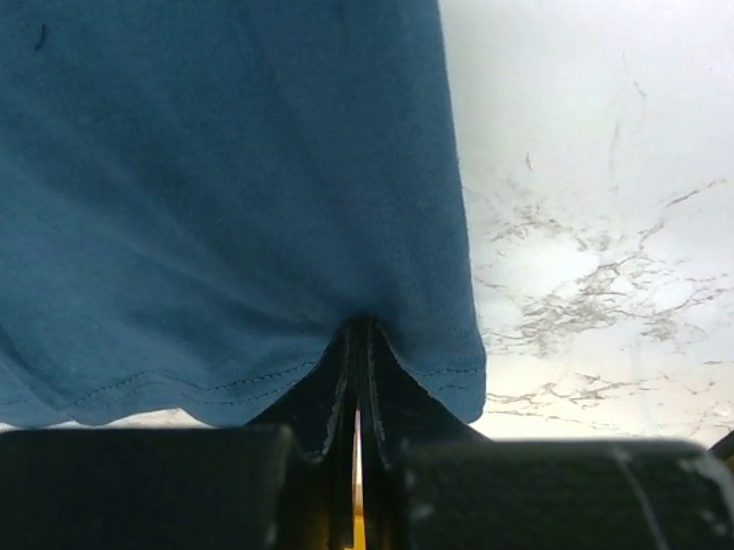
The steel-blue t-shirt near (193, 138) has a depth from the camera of 0.102 m.
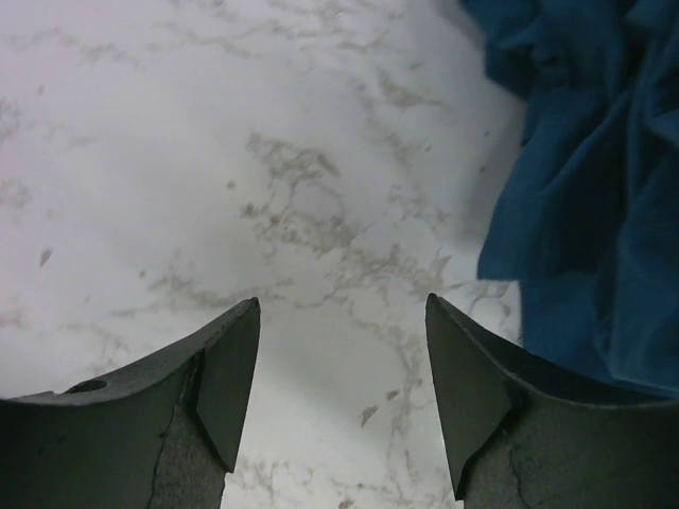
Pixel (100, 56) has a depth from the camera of 0.256 m.
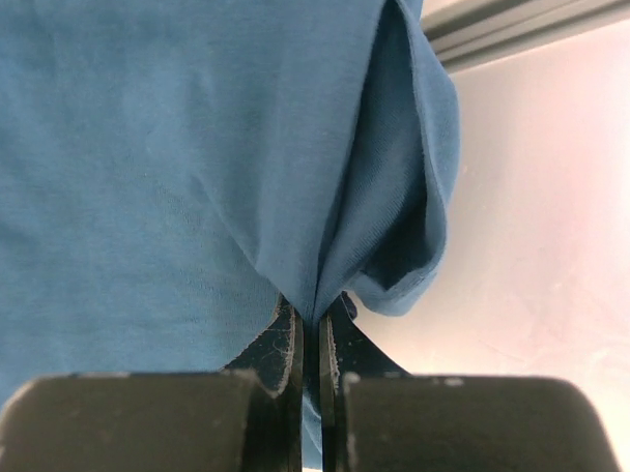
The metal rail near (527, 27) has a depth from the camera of 0.203 m.
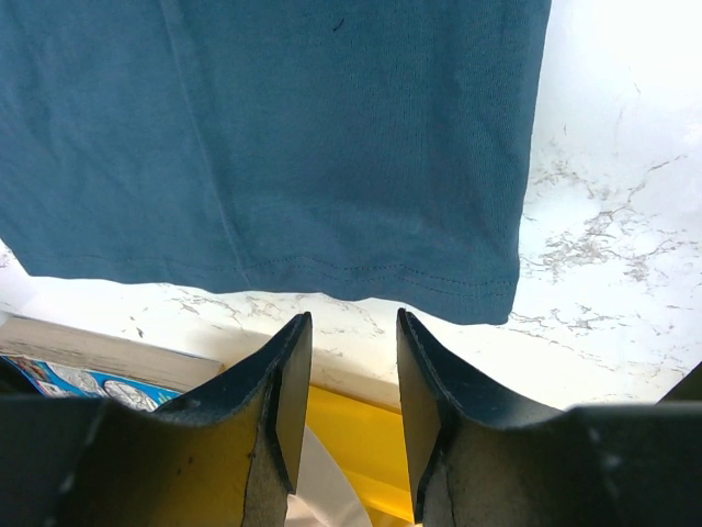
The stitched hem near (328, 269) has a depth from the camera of 0.212 m.
